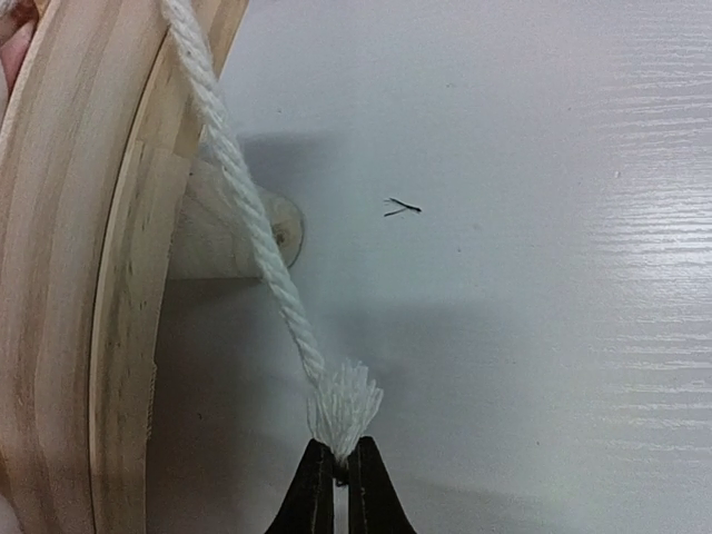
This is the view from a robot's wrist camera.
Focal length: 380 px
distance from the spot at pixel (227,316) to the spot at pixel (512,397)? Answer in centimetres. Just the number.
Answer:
14.6
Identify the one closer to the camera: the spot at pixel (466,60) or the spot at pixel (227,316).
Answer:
spot at pixel (466,60)
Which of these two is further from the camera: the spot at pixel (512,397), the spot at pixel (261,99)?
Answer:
spot at pixel (261,99)
